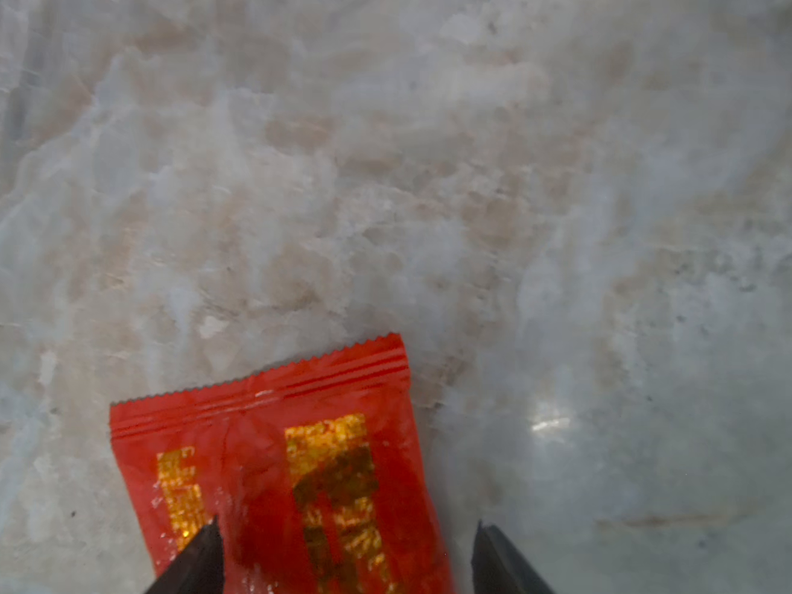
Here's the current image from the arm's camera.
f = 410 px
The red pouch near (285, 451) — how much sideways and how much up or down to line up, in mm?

14 left and 18 up

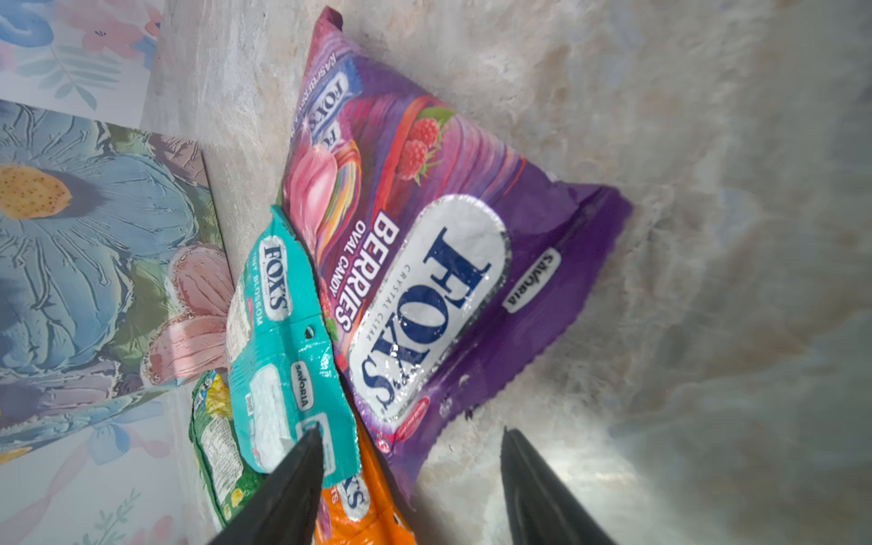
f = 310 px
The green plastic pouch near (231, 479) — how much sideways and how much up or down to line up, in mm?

152 left and 177 down

